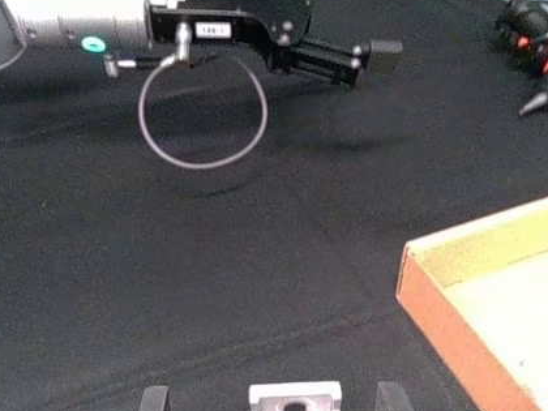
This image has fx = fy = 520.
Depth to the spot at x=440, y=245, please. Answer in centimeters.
approx. 26.3 cm

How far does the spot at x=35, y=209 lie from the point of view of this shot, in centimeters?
approx. 34.4 cm

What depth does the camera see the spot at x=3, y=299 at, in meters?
approx. 0.285 m

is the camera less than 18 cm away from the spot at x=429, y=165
no

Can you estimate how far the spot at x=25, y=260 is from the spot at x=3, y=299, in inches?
approx. 1.2 in

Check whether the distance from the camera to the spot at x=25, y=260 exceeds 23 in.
no

